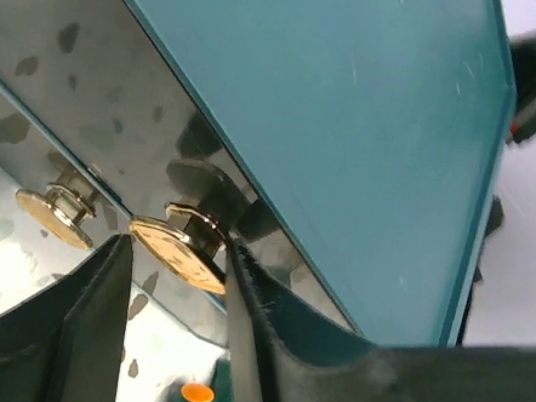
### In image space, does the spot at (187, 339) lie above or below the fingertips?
The spot at (187, 339) appears below the fingertips in the image.

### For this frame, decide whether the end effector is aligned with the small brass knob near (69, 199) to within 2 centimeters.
no

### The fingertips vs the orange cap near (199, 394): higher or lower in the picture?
In the picture, the fingertips appear higher than the orange cap near (199, 394).

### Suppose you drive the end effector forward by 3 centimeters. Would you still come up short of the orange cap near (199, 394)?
no

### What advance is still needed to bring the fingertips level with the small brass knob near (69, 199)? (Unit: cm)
3.9 centimeters more.

